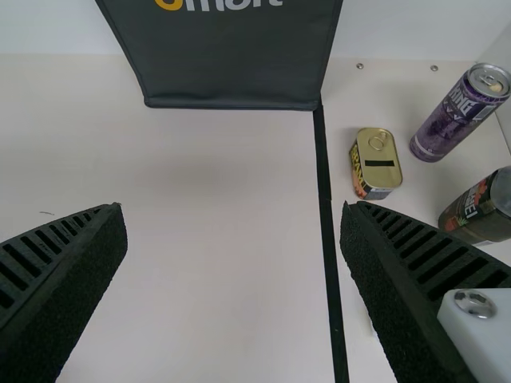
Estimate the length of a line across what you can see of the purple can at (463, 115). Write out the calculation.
Physical size ≈ 5.8 cm
Edge pixels: (445, 96), (475, 128)
Apparent size = √((475 − 445)² + (128 − 96)²) = 44 px
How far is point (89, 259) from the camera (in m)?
0.088
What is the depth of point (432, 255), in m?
0.082
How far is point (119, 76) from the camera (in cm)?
56.5
